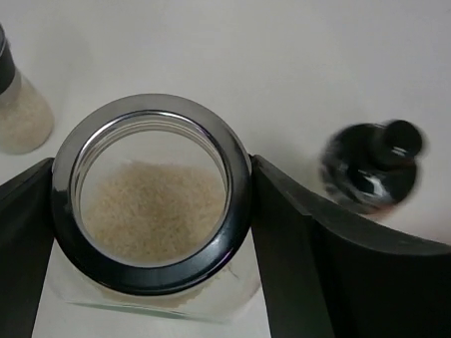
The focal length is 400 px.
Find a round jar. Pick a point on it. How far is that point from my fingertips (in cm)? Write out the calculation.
Where the fingertips would meet: pixel (154, 165), depth ≈ 14.9 cm
Round jar: pixel (152, 191), depth ≈ 15.8 cm
Forward = object depth - fingertip depth = 15.8 - 14.9 = 0.9 cm
Right of the fingertips ≈ -0.1 cm
Down from the fingertips ≈ 1.2 cm
Straight-line distance = √(forward² + right² + down²) = √(0.9² + (-0.1)² + 1.2²) = 1.5 cm
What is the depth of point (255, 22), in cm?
43.8
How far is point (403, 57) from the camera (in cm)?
41.0
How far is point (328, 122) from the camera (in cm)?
37.7
